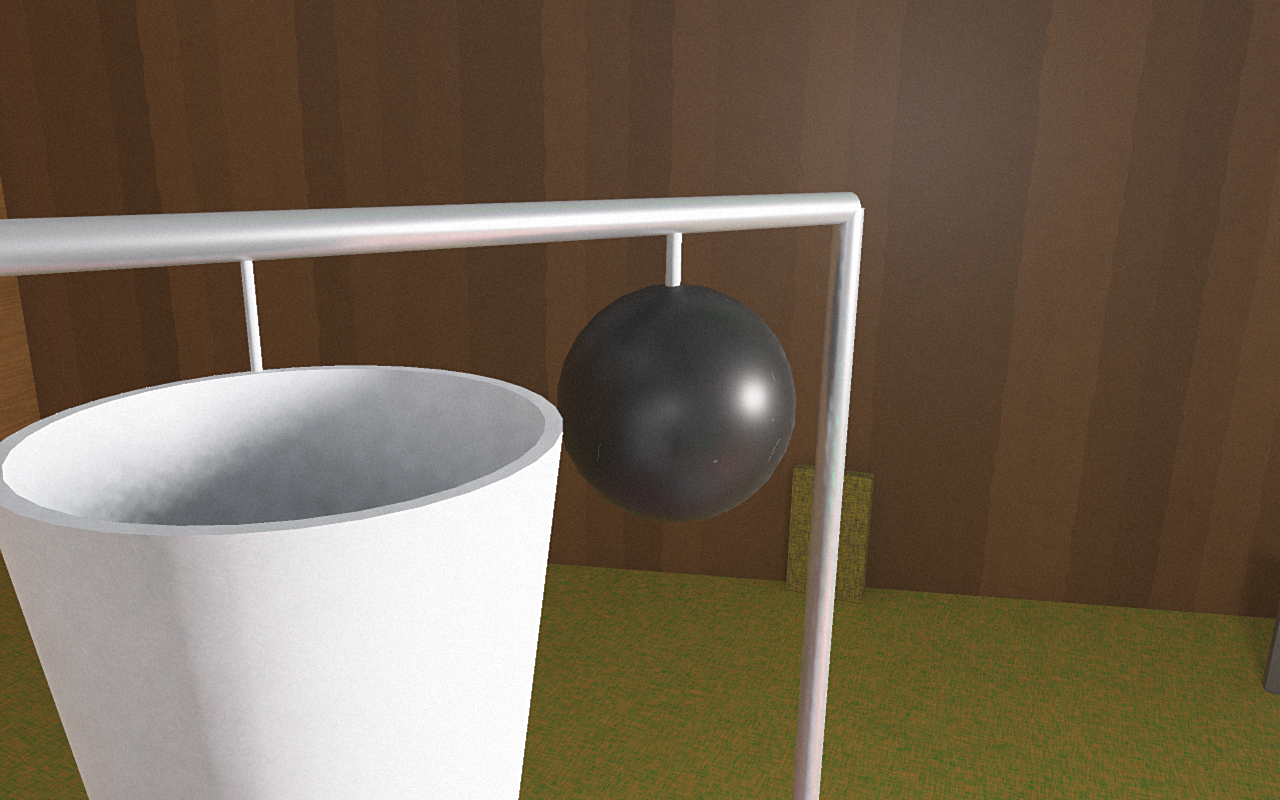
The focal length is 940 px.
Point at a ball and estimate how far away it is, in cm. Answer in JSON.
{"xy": [676, 402], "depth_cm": 23.1}
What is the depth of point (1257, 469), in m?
2.63
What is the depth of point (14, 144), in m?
2.90
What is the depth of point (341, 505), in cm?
19.8
